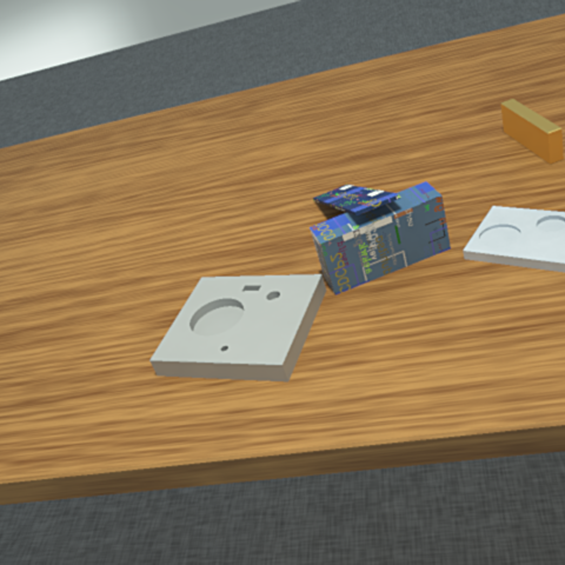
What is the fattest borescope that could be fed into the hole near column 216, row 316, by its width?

5.0 cm

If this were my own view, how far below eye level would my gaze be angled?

34°

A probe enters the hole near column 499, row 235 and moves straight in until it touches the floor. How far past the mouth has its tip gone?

0.3 cm

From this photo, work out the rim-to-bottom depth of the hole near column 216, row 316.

0.9 cm

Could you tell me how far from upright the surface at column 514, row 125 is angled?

0°

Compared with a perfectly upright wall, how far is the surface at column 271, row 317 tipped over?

90°

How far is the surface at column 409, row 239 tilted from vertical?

0°

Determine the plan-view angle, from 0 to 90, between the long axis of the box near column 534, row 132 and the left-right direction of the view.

76°

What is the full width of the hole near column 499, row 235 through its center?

3.5 cm

